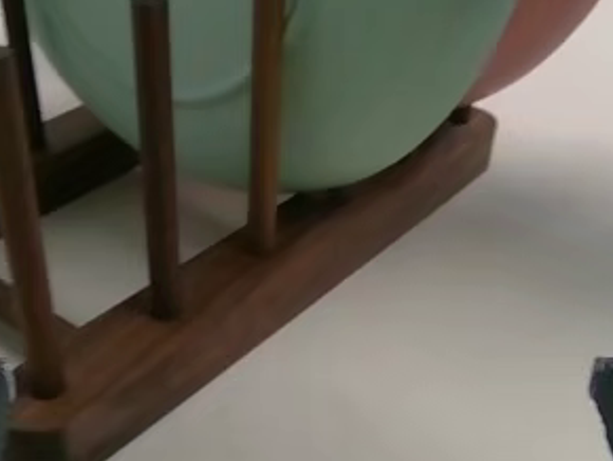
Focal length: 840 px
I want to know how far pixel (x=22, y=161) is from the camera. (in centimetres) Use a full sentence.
Measured from the camera, pixel (x=22, y=161) is 15.7 centimetres away.
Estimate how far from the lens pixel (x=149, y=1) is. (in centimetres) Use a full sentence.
In this image, the depth of pixel (x=149, y=1) is roughly 17.4 centimetres.
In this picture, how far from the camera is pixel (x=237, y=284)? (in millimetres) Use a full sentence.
The camera is separated from pixel (x=237, y=284) by 224 millimetres.
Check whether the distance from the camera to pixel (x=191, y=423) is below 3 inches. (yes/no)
no
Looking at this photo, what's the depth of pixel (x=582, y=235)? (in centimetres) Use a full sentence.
The camera is separated from pixel (x=582, y=235) by 27.9 centimetres.
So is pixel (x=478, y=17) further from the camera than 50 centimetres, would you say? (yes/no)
no
